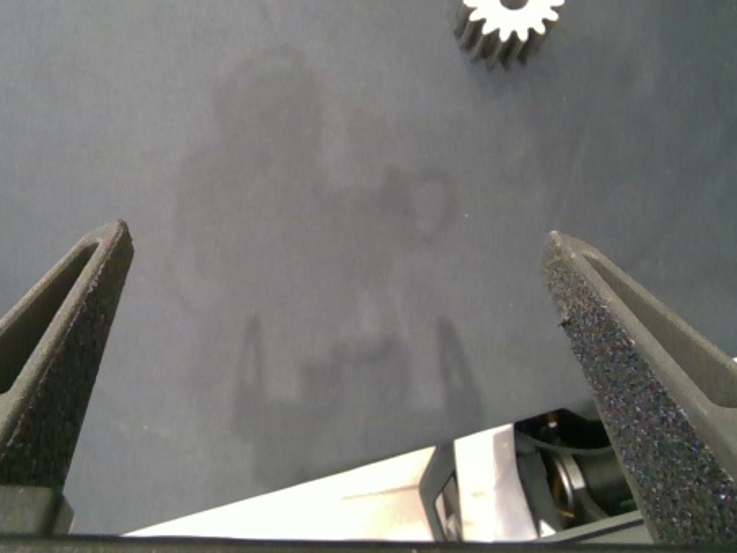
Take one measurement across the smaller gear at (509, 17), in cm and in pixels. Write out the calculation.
Actual size ≈ 5.1 cm
Opposite edges: (457, 17), (557, 17)
Size in the image = 557 - 457 = 100 px
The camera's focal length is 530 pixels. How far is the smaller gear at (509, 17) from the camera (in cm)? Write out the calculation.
Depth = focal length * actual size / size in the image = 530 * 5.1 / 100 = 27.0 cm
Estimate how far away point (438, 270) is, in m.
0.297
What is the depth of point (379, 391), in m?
0.293
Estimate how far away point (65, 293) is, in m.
0.100
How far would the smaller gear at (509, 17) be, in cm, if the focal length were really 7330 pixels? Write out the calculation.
Depth = focal length * actual size / size in the image = 7330 * 5.1 / 100 = 373.8 cm
